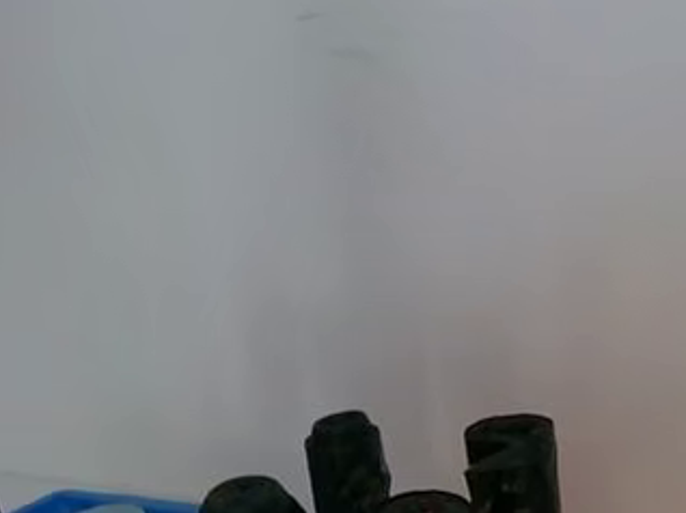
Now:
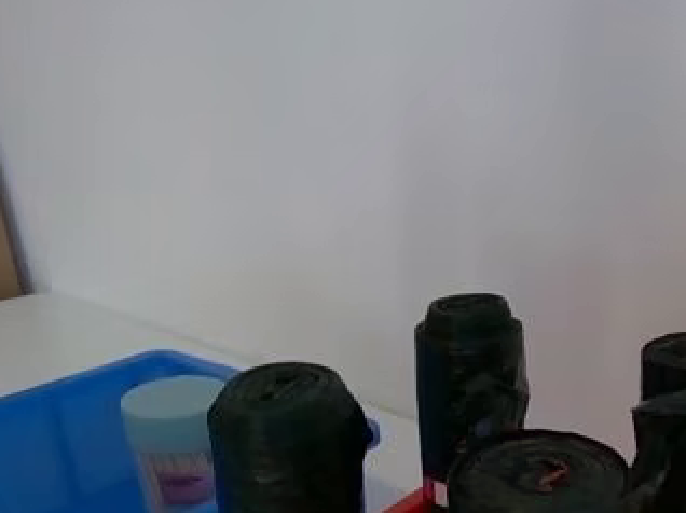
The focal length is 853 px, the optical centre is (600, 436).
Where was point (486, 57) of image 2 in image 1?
[309, 229]
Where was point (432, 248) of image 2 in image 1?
[281, 374]
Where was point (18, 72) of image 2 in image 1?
out of view
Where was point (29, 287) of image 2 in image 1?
out of view
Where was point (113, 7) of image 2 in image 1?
out of view
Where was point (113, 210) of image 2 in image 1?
out of view
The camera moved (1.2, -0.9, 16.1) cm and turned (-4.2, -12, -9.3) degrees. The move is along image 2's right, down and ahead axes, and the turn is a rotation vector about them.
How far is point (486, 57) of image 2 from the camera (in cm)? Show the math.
Match in image 1: (309, 229)
Lens distortion: small
Without the rotation = (309, 229) rotated by (4.2, 12, 9.3) degrees = (534, 143)
Disparity in y = 143 − 57 = 86 px
Pixels from centre = 143 − 436 = -293 px
Depth = (focal length × move down − pixels from centre × move ahead) / disparity = (853 × (-0.9) − (-293) × 16.1) / 86 = (-767.7 − (-4717.3)) / 86 = 3949.6 / 86 = 45.9 cm
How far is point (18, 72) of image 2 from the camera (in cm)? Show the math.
Match in image 1: out of view, so can't triangulate
Depth by eye ≈ 67.0 cm
